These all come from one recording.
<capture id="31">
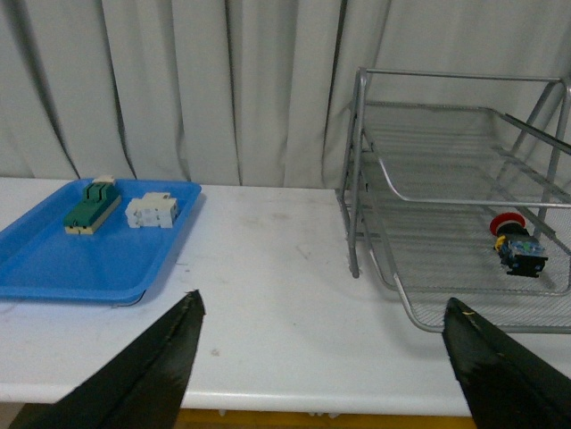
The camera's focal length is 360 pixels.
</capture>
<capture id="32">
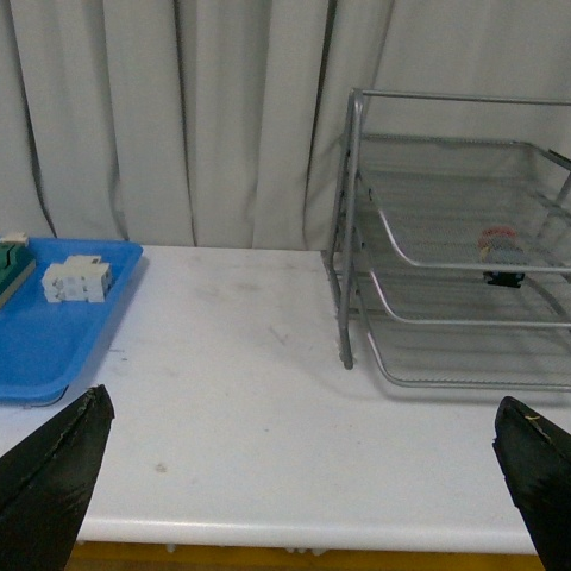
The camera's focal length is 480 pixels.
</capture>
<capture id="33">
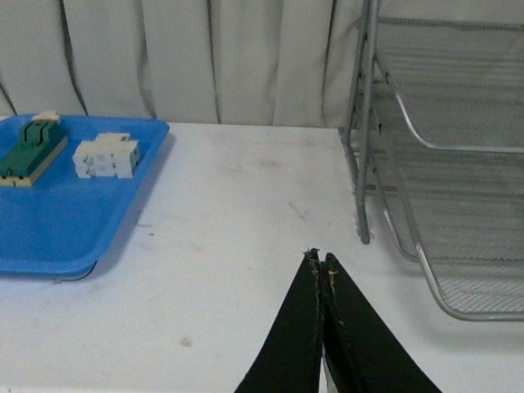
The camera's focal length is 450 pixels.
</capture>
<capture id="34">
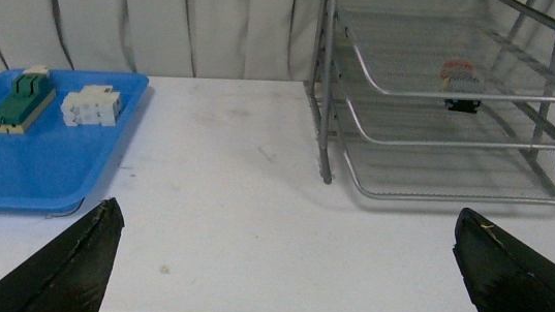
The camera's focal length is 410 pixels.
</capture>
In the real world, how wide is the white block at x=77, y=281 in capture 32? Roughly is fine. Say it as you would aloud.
nine centimetres
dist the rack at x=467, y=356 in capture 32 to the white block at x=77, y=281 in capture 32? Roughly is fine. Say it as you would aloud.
forty-seven centimetres
